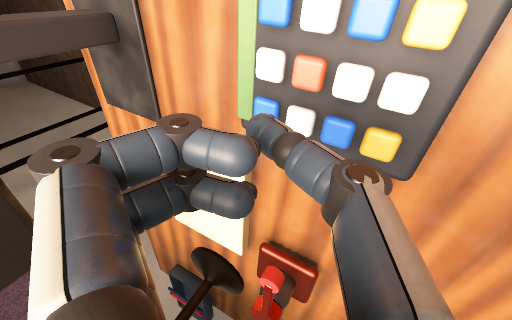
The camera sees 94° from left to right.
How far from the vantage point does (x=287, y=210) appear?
1.139 ft

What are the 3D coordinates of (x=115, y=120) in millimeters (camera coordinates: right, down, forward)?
(-264, -74, 454)

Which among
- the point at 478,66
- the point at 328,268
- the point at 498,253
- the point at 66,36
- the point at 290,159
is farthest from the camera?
the point at 328,268

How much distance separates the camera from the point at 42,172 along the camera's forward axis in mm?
61

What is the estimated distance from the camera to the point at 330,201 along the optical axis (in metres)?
0.086

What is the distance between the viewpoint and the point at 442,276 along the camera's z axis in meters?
0.276

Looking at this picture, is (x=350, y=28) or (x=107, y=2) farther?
(x=107, y=2)

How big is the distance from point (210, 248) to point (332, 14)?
1.635 ft

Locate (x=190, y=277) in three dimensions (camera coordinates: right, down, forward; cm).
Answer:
(-17.9, 32.1, 65.9)

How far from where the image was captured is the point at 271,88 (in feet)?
0.763

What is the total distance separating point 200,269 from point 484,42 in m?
0.607

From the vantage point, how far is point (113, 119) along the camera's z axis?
45.5cm

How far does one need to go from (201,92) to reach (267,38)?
0.131m

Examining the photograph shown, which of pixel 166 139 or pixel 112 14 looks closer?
pixel 166 139

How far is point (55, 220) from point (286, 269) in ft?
1.233

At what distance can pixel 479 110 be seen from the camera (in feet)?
0.601

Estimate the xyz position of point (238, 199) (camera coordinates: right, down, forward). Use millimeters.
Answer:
(-7, 15, 93)

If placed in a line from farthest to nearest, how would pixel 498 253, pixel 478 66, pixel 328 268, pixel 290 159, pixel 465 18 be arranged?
pixel 328 268
pixel 498 253
pixel 478 66
pixel 465 18
pixel 290 159

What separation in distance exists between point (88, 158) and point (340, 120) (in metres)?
0.187

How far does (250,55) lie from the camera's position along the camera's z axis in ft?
0.737

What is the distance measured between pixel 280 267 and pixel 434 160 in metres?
0.268

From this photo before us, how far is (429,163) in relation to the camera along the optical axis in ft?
0.722
